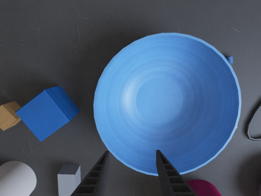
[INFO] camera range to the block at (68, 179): 284 mm
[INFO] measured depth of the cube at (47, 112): 237 mm
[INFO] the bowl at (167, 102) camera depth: 284 mm
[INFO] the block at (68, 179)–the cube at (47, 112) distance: 126 mm
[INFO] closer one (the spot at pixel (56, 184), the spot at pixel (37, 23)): the spot at pixel (37, 23)
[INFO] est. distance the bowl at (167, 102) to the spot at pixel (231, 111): 92 mm
